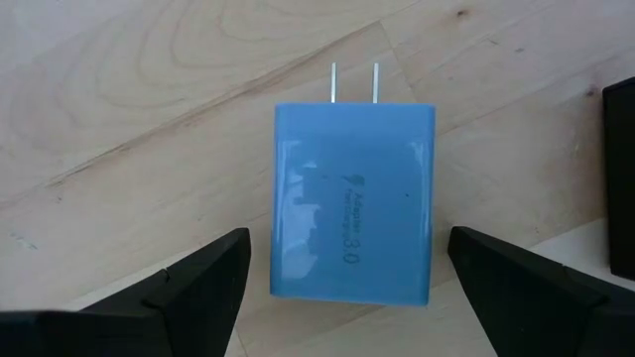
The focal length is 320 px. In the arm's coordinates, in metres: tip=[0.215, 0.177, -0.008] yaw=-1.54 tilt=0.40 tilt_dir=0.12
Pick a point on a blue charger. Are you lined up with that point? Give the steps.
Blue charger: pixel (352, 196)
Spot straight below the gripper: (349, 237)
Offset right in the picture ≈ -0.001 m
Offset up in the picture ≈ 0.013 m
Picture right, in the arm's axes = (cos(yaw), sin(yaw)) = (cos(-1.54), sin(-1.54)) = (0.031, -1.000)
Picture up, in the arm's axes = (-sin(yaw), cos(yaw)) = (1.000, 0.031)
Move = offset right × picture right + offset up × picture up = -0.001 × (0.031, -1.000) + 0.013 × (1.000, 0.031) = (0.013, 0.001) m
Target = tip + move = (0.215, 0.177) + (0.013, 0.001) = (0.228, 0.178) m
Distance to move = √(0.013² + 0.001²) = 0.013 m
Lined up (within 0.02 m)? 0.013 < 0.02, so yes
